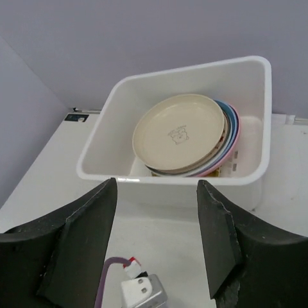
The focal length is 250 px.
Ignore everything else; how wide is the glossy cream plate at pixel column 179, row 132, in cm? Reply in plain English.
=> The real-world width of the glossy cream plate at pixel column 179, row 132 is close to 19.3cm.
How far back from the lens is the glossy cream plate at pixel column 179, row 132, in cm? Reply in plain English.
=> In camera coordinates, the glossy cream plate at pixel column 179, row 132 has a depth of 52.9cm.
